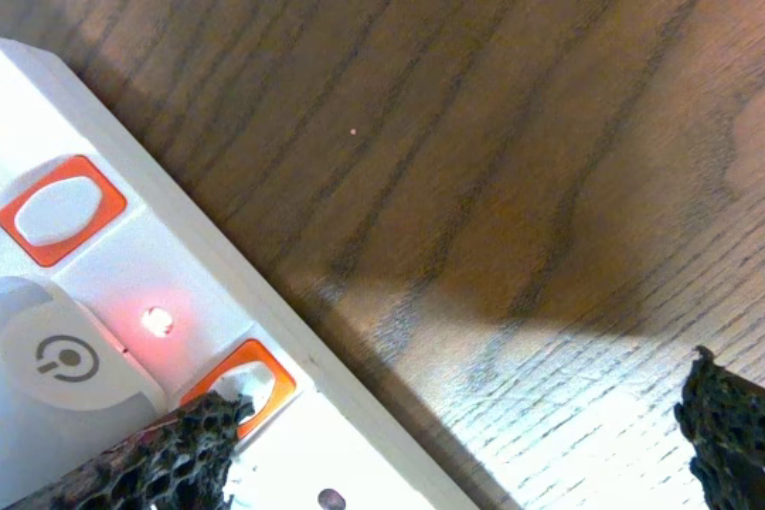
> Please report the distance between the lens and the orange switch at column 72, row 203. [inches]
around 3.8 in
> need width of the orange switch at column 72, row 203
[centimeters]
around 2.2 cm
